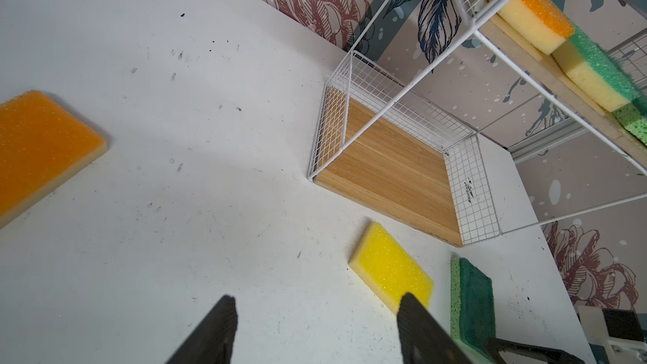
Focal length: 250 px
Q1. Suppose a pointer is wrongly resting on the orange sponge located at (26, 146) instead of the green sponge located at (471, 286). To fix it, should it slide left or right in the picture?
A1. right

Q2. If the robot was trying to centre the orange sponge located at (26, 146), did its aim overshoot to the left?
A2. no

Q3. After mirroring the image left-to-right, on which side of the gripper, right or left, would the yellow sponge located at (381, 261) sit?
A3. left

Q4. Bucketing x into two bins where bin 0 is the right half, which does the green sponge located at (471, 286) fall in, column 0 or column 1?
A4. column 0

